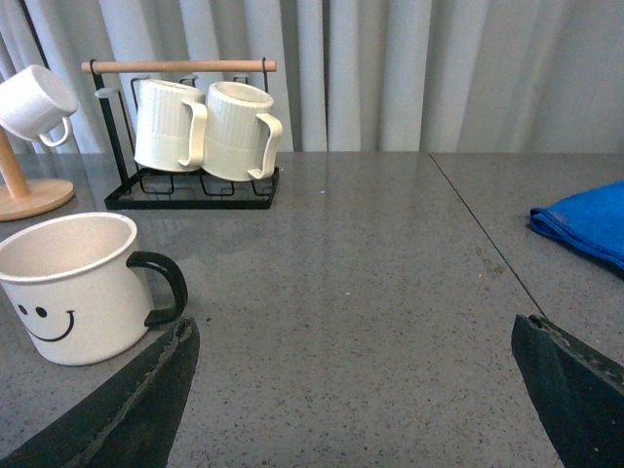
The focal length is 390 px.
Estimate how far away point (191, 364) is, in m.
0.096
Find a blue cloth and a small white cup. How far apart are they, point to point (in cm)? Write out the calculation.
Blue cloth: pixel (586, 219), depth ≈ 42.7 cm
Small white cup: pixel (172, 114), depth ≈ 45.2 cm
Gap across the image ≈ 48.5 cm
Depth gap = 45.2 − 42.7 = 2.5 cm
Distance = √(gap across the image² + depth gap²) = √(48.5² + 2.5²) = 48.6 cm
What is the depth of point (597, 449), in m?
0.075
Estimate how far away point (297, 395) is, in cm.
26.7
